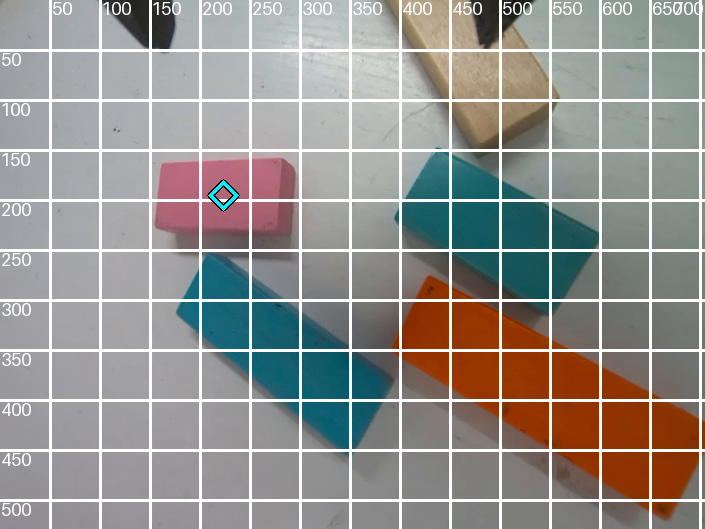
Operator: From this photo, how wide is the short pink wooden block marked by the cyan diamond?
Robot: 31 millimeters
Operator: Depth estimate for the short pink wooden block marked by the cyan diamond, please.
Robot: 171 millimeters
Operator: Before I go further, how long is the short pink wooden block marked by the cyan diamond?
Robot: 61 millimeters
